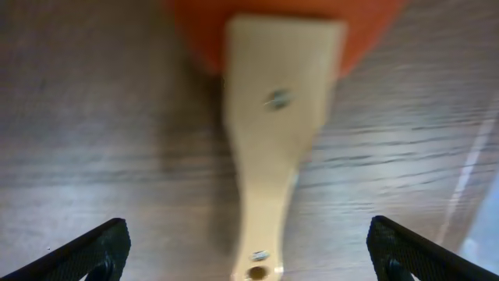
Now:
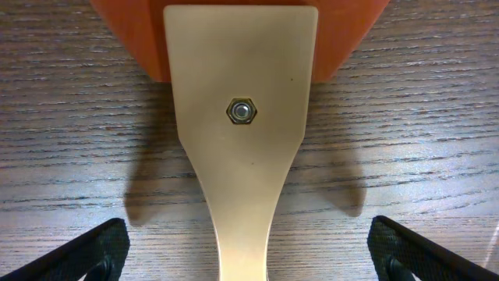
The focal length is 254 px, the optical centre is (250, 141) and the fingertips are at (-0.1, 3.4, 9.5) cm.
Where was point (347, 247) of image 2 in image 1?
[340, 217]
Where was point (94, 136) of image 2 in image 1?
[128, 116]
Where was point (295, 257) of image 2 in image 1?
[300, 225]
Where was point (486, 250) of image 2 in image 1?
[446, 217]
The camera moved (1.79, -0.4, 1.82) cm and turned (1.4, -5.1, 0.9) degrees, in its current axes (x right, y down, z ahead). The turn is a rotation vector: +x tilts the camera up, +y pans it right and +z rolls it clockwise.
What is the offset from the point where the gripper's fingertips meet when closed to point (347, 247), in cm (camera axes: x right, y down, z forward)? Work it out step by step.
Same point in image 1: (340, 217)
Lens distortion: small
Corrected for the turn = (340, 217) rotated by (-1.4, 5.1, -0.9) degrees = (368, 225)
Disparity in y = 225 - 247 = -22 px
Pixels from centre = 225 - 141 = 84 px
Depth = (focal length * move down - pixels from centre * move ahead) / disparity = (254 * (-0.4) - 84 * 1.82) / (-22) = (-101.6 - 152.88) / (-22) = -254.48 / (-22) = 11.6 cm
Right of the camera = (x - centre x) * depth / focal length = (347 - 250) * 11.6 / 254 = 4.4 cm
Down from the camera = (y - centre y) * depth / focal length = (247 - 141) * 11.6 / 254 = 4.8 cm
From the fingertips = (right, down, depth) - fingertips = (4.4, 4.8, 11.6) - (-0.1, 3.4, 9.5) = (4.5, 1.4, 2.1) cm
Between the fingers? no
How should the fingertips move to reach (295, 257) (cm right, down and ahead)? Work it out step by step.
Same point in image 1: (300, 225)
Lens distortion: small
Corrected for the turn = (300, 225) rotated by (-1.4, 5.1, -0.9) degrees = (326, 233)
Disparity in x = 326 - 295 = 31 px
Pixels from centre = 326 - 250 = 76 px
Depth = (focal length * move right - pixels from centre * move ahead) / disparity = (254 * 1.79 - 76 * 1.82) / 31 = (454.66 - 138.32) / 31 = 316.34 / 31 = 10.2 cm
Right of the camera = (x - centre x) * depth / focal length = (295 - 250) * 10.2 / 254 = 1.8 cm
Down from the camera = (y - centre y) * depth / focal length = (257 - 141) * 10.2 / 254 = 4.7 cm
From the fingertips = (right, down, depth) - fingertips = (1.8, 4.7, 10.2) - (-0.1, 3.4, 9.5) = (1.9, 1.3, 0.7) cm
Between the fingers? maybe
